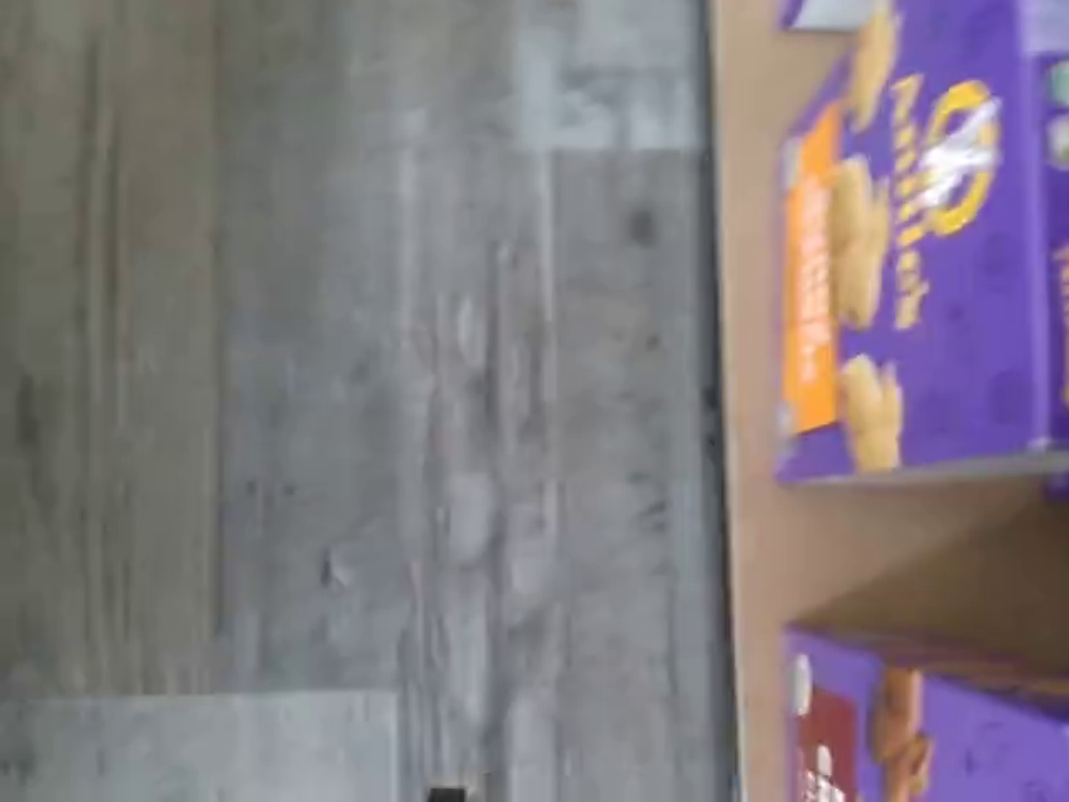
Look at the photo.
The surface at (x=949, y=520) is 70 millimetres above the floor.
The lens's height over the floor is 458 millimetres.
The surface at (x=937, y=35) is 226 millimetres above the floor.
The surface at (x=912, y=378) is 209 millimetres above the floor.
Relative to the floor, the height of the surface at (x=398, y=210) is 0 millimetres.
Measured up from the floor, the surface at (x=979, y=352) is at 244 millimetres.
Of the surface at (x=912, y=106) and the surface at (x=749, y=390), the surface at (x=749, y=390) is lower.
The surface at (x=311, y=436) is 0 millimetres above the floor.
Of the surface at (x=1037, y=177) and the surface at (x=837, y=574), the surface at (x=837, y=574) is lower.
